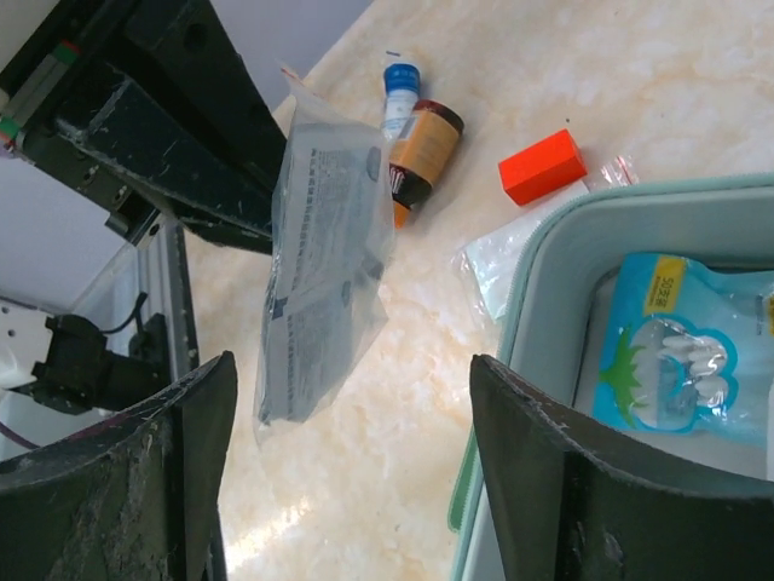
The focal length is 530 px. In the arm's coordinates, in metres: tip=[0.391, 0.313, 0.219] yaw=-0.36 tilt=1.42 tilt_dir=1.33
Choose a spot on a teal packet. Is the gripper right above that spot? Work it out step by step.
Teal packet: at (699, 327)
Going straight down, the gripper lands at: (576, 471)
Offset right in the picture ≈ 0.080 m
Offset up in the picture ≈ 0.051 m
Picture right, in the arm's axes = (cos(yaw), sin(yaw)) = (cos(-0.36), sin(-0.36)) = (0.936, -0.352)
Picture up, in the arm's axes = (-sin(yaw), cos(yaw)) = (0.352, 0.936)
Move = offset right · picture right + offset up · picture up = 0.080 · (0.936, -0.352) + 0.051 · (0.352, 0.936) = (0.093, 0.020) m
Target = tip + move = (0.391, 0.313) + (0.093, 0.020) = (0.484, 0.333) m
Distance to move = √(0.093² + 0.020²) = 0.095 m
Lined up (within 0.02 m)? 0.095 ≥ 0.02, so no
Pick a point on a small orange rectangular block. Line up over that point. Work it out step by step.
Small orange rectangular block: at (542, 168)
Going straight down, the gripper lands at: (576, 471)
Offset right in the picture ≈ 0.024 m, after correcting for the viewing angle (in raw pixels, the point is left of the landing spot)
Offset up in the picture ≈ 0.184 m
Picture right, in the arm's axes = (cos(yaw), sin(yaw)) = (cos(-0.36), sin(-0.36)) = (0.936, -0.352)
Picture up, in the arm's axes = (-sin(yaw), cos(yaw)) = (0.352, 0.936)
Move = offset right · picture right + offset up · picture up = 0.024 · (0.936, -0.352) + 0.184 · (0.352, 0.936) = (0.087, 0.164) m
Target = tip + move = (0.391, 0.313) + (0.087, 0.164) = (0.478, 0.477) m
Distance to move = √(0.087² + 0.164²) = 0.186 m
Lined up to begin with (within 0.02 m)? 0.186 ≥ 0.02, so no
